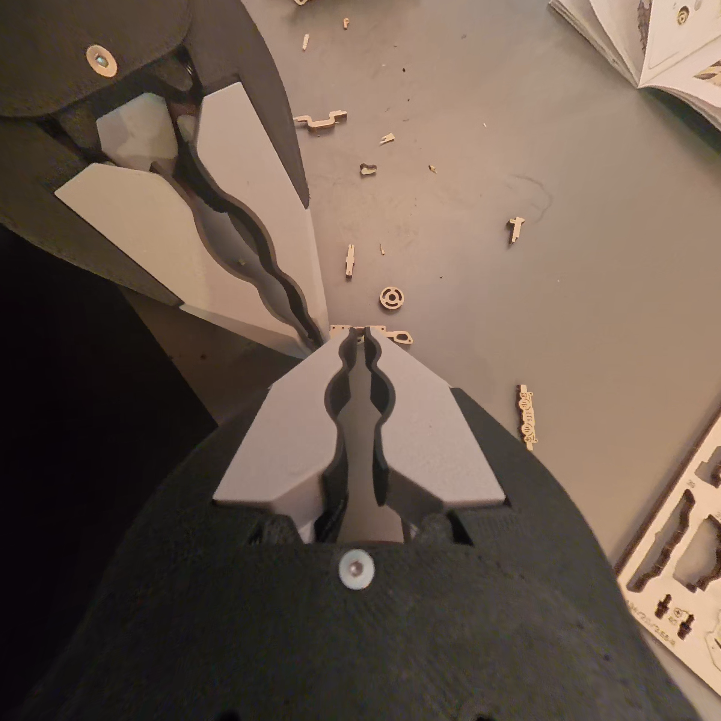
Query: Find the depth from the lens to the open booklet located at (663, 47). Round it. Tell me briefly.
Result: 19 cm.
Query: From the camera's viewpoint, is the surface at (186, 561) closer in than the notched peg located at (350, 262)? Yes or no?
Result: Yes
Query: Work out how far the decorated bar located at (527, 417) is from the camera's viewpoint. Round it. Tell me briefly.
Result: The depth is 15 cm.
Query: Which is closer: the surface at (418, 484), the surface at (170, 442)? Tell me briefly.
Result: The surface at (418, 484) is closest.
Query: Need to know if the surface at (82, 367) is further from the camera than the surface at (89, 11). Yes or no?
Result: Yes
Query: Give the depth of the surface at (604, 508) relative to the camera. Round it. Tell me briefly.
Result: Estimated at 15 cm.
